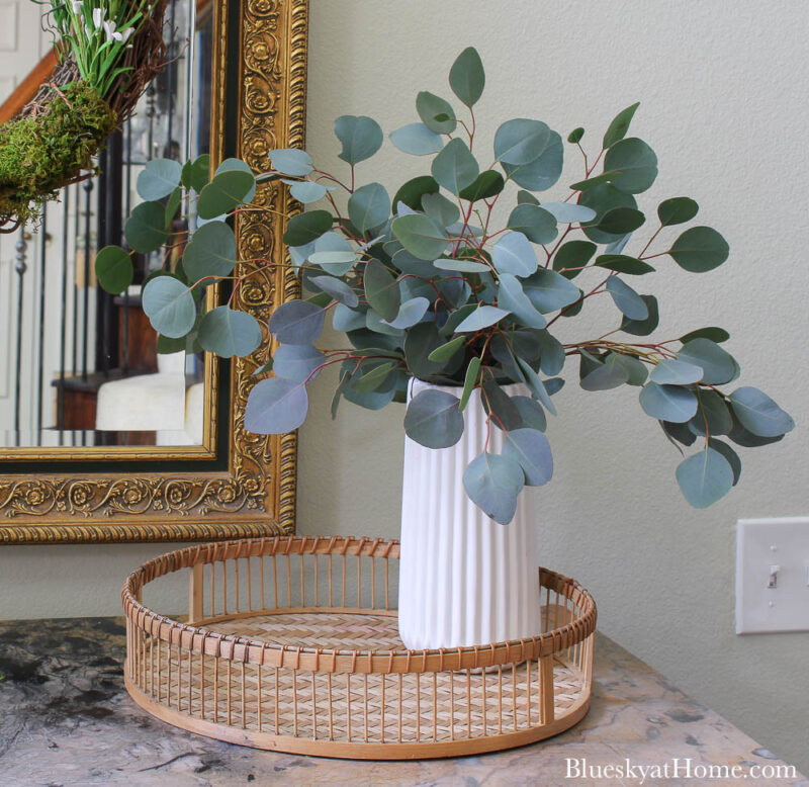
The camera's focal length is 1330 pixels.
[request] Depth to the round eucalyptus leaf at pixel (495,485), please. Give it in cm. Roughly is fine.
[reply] 105 cm
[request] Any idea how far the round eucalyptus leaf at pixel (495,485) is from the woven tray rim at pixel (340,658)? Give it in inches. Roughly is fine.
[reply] 8 in
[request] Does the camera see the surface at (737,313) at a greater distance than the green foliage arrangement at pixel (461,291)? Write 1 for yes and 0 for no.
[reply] 1
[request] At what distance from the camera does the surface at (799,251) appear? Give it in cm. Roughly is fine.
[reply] 164 cm
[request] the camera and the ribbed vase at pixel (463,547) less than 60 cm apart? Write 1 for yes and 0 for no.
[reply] 0
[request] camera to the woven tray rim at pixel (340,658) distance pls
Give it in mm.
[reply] 1086 mm
